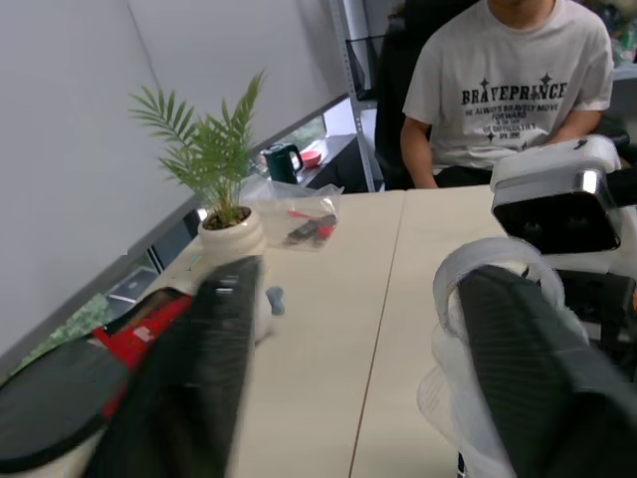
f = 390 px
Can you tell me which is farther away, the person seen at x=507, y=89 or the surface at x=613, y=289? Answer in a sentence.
Looking at the person seen at x=507, y=89 and the surface at x=613, y=289, the one further back is the person seen at x=507, y=89.
